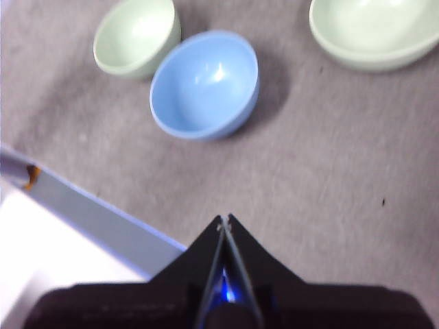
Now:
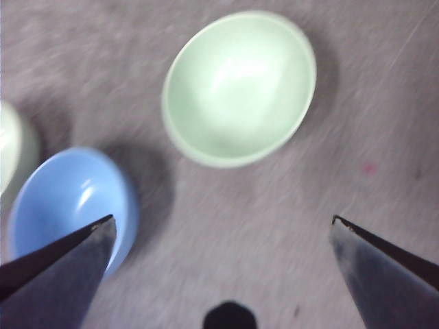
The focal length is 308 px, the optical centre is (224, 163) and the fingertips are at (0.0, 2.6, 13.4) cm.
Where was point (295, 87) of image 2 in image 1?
out of view
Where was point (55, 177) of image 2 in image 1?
[197, 56]
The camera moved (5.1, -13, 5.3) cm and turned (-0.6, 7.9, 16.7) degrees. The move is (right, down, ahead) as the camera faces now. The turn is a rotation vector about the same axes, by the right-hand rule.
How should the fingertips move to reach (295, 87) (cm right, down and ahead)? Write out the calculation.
Same point in image 1: out of view, so can't triangulate
Depth ~ 27.9 cm
Right of the camera = (x - centre x) * depth / focal length = (295 - 224) * 27.9 / 308 = 6.4 cm
Down from the camera = (y - centre y) * depth / focal length = (87 - 163) * 27.9 / 308 = -6.9 cm
From the fingertips = (right, down, depth) - fingertips = (6.4, -6.9, 27.9) - (0.0, 2.6, 13.4) = (6.4, -9.5, 14.5) cm
Between the fingers? no
